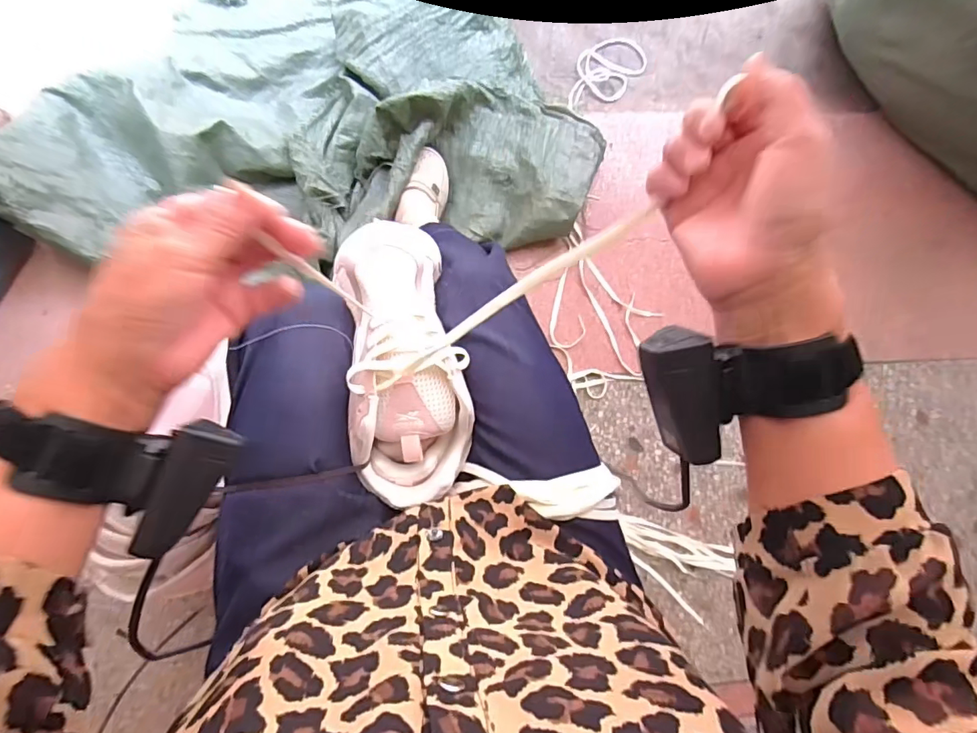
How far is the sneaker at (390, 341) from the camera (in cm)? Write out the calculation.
Edge pixels: (392, 221), (419, 504)
True span parallel to the image plane ≈ 25.9 cm
Span in pixels = √((419 − 392)² + (504 − 221)²) = 284 px
Focal length ≈ 510 px
Distance = focal length × true span / span in pixels = 510 × 25.9 / 284 = 46.5 cm
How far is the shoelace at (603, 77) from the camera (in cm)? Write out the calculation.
Edge pixels: (575, 65), (647, 65)
True span parallel to the image plane ≈ 14.1 cm
Span in pixels = 647 − 575 = 72 px
Distance = focal length × true span / span in pixels = 510 × 14.1 / 72 = 99.9 cm
